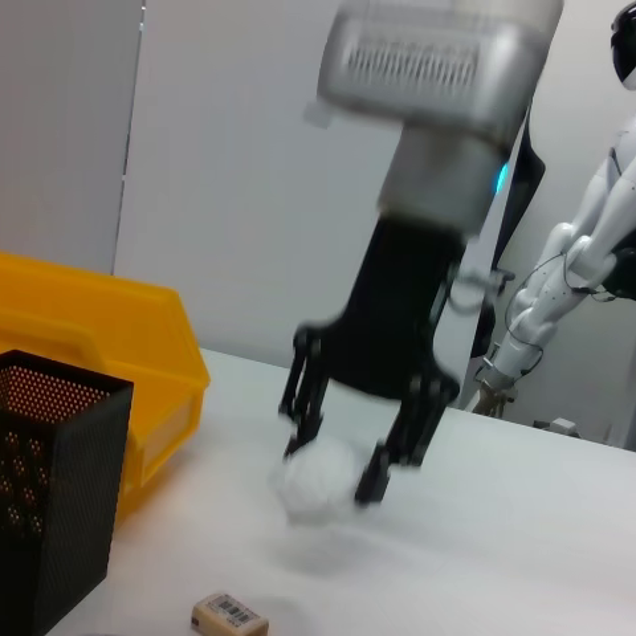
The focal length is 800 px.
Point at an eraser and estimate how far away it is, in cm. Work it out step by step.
Location: (219, 615)
Endpoints: (192, 614), (256, 614)
Size in the image = 256 - 192 = 64 px
Actual size ≈ 3.1 cm
Depth = focal length * actual size / size in the image = 800 * 3.1 / 64 = 38.8 cm
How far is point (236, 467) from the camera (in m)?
0.59
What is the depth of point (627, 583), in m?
0.52
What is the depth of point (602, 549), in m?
0.56
